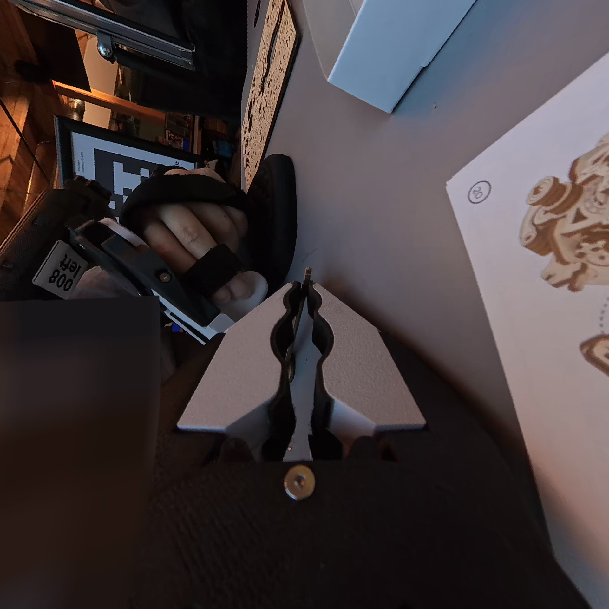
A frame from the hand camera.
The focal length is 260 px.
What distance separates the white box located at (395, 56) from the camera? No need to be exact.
Its depth is about 9 cm.
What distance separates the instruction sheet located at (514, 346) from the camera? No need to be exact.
Its depth is about 7 cm.
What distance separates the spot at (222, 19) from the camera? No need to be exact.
Its depth is about 56 cm.
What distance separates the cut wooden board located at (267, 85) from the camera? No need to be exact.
Its depth is about 29 cm.
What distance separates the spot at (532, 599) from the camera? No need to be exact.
Its depth is about 4 cm.
